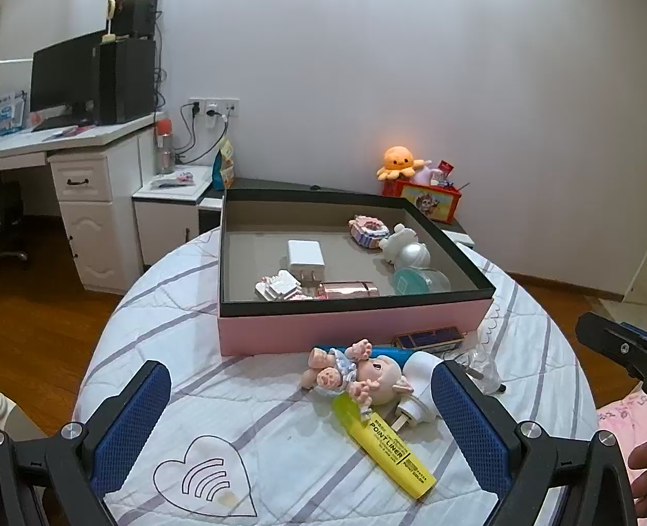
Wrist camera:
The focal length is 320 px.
> Along the viewing direction, how far away is the small doll at (357, 378) (cm)? Digits only.
22.7
> Along the viewing direction, how far away is the white desk at (64, 150) (cm)? Digits only.
82.7
> Along the viewing direction, how far away is the rose-gold tube at (349, 288) (cm)? Digits only.
28.3
> Along the viewing direction, how far away is the yellow highlighter at (388, 445) (cm)? Digits only.
19.4
> Along the viewing direction, how far away is the pink box at (352, 327) (cm)? Digits only.
27.2
> Along the viewing direction, how far away is the white charger at (306, 255) (cm)? Digits only.
35.5
> Please tell me the depth of the round striped table at (213, 448) as seen from the camera. [cm] Digits only.
18.0
